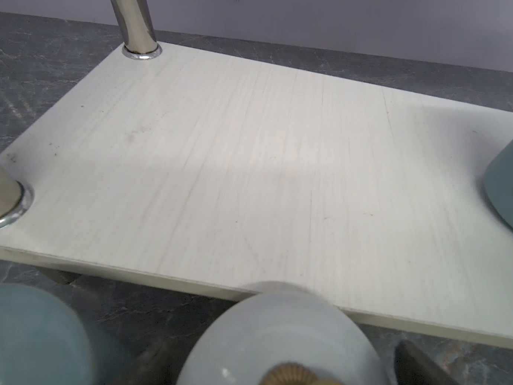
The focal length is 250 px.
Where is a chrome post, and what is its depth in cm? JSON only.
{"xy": [141, 48], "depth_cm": 20.5}
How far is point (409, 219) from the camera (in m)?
0.147
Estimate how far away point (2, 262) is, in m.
0.168
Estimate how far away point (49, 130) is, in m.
0.150
